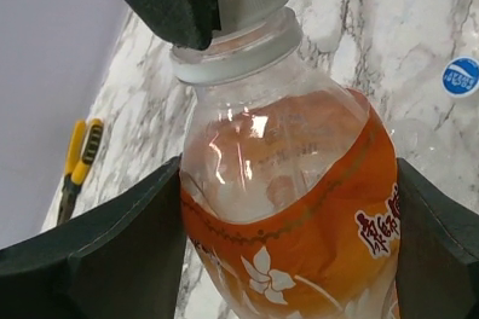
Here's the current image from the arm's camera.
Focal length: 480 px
Suppose the picture is spun 180°: on which side of the bottle located at (289, 191) does the blue cap located at (461, 76) land, right or left? Answer: Left.
In a copy of this image mirrored top-to-bottom, is the blue cap located at (461, 76) to the right or left of the bottle located at (289, 191)? Answer: Right.
